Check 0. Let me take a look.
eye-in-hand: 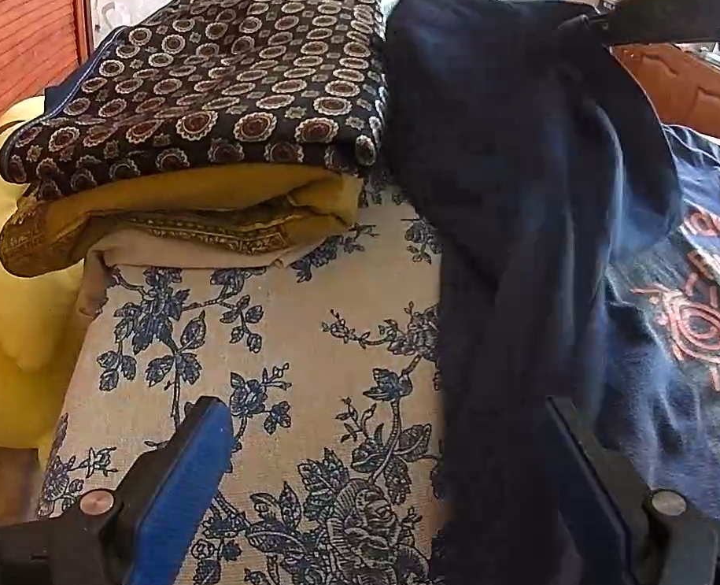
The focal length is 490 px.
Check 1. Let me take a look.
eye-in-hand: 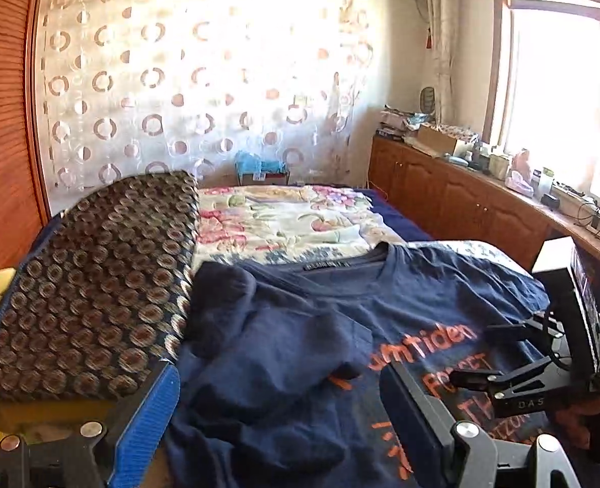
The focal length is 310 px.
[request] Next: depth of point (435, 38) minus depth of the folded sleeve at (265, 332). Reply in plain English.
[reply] Roughly 156.0 cm farther from the camera.
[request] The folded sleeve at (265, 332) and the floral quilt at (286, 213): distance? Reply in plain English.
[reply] My estimate is 102.3 cm.
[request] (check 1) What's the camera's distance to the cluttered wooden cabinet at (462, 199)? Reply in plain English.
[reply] That's 155.5 cm.
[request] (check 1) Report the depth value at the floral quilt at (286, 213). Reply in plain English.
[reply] I'd say 124.6 cm.
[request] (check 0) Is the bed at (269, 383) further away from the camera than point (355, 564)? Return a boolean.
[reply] true
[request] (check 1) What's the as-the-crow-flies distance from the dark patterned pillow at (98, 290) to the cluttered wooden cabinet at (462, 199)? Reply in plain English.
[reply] Roughly 173.6 cm.
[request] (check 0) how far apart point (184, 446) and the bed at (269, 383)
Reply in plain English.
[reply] They're about 7.7 cm apart.
